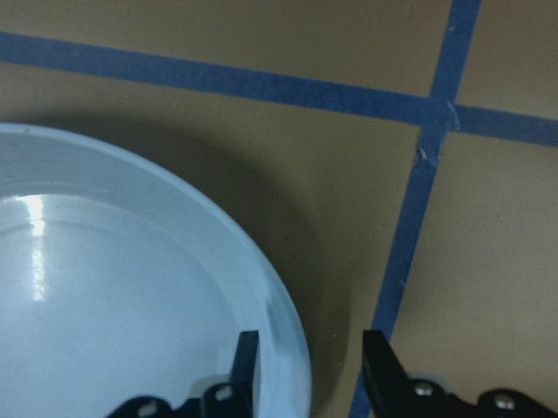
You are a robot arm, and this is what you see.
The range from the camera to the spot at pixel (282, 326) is 0.157 m.
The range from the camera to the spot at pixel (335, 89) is 0.146 m.
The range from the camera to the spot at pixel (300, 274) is 0.167 m.
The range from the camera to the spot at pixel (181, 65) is 0.143 m.
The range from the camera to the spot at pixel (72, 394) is 0.178 m.
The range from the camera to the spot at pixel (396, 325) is 0.175 m.
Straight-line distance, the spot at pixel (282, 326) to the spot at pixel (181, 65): 0.103 m.
